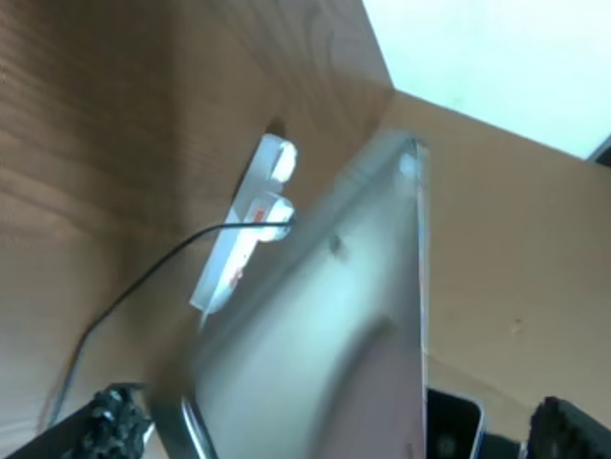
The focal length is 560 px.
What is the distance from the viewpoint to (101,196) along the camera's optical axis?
0.412 metres

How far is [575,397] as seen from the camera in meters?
0.866

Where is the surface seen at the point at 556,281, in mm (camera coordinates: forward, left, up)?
(894, -411, -85)

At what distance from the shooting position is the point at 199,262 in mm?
599

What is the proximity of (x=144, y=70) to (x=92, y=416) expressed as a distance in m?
0.348

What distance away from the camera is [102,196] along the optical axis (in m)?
0.414

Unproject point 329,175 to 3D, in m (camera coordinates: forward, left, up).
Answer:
(0.883, -0.039, 0.084)

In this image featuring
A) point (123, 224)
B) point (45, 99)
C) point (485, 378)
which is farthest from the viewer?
point (485, 378)

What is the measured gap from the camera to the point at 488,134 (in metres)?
0.956

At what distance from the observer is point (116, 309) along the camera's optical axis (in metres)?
0.495

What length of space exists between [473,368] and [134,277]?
0.631 m

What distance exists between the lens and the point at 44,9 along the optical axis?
0.998ft

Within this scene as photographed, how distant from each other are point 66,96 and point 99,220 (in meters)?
0.108

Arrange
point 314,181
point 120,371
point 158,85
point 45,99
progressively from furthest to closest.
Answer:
point 314,181 > point 120,371 > point 158,85 > point 45,99

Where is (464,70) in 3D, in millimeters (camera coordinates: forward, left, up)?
(791, -228, 228)

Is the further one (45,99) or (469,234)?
(469,234)

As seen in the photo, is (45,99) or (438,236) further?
(438,236)

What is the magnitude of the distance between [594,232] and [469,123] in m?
0.276

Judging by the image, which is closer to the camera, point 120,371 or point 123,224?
point 123,224

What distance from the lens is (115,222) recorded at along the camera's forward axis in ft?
1.444

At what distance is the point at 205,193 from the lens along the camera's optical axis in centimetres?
54.7

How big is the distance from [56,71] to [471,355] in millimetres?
788

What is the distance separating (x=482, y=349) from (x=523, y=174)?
0.992 feet
